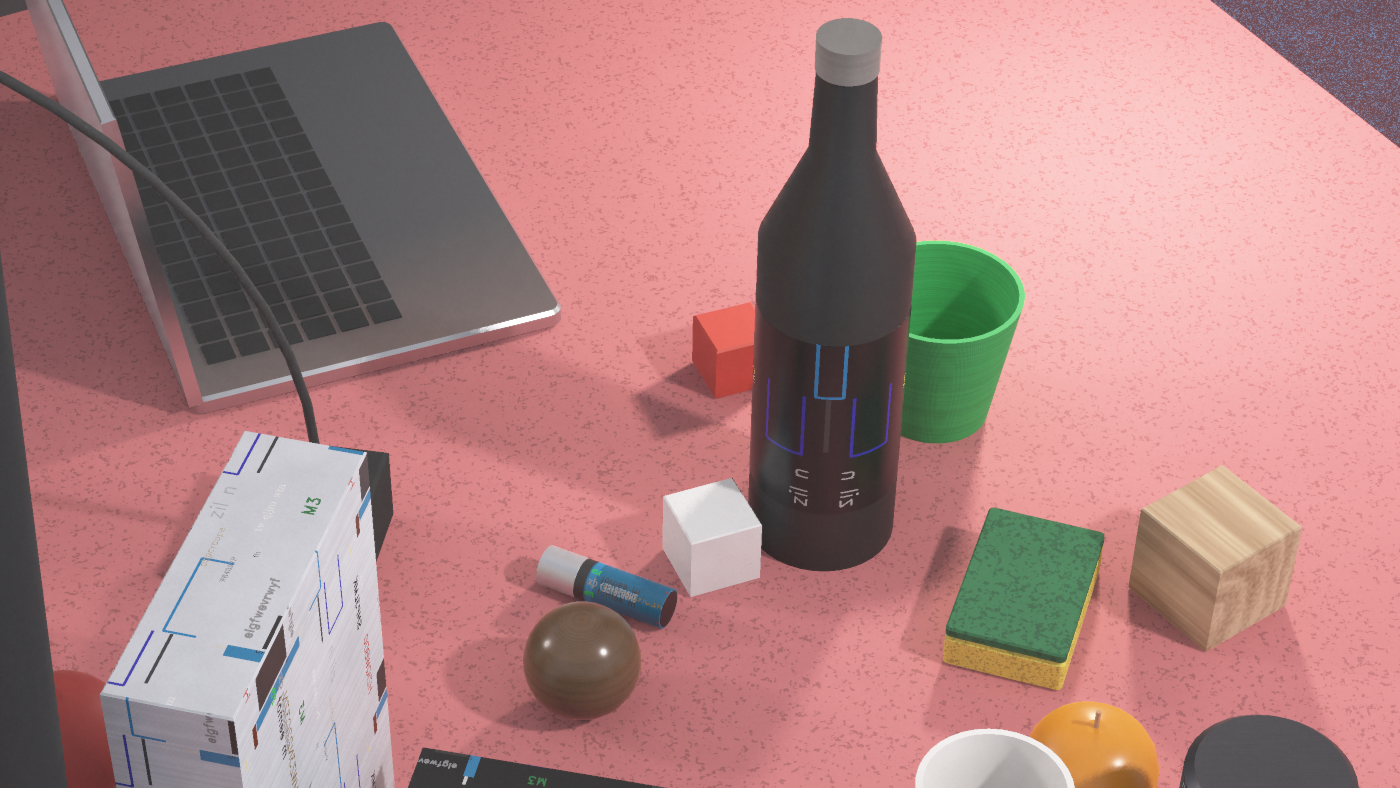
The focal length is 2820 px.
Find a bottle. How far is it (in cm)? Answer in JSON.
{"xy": [832, 327], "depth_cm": 133.8}
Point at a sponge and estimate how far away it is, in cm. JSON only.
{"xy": [1023, 598], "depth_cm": 139.5}
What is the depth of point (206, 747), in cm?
107.4
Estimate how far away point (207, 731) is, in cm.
106.8
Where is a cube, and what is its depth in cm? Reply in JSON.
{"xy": [1214, 557], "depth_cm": 137.6}
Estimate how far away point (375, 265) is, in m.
1.61
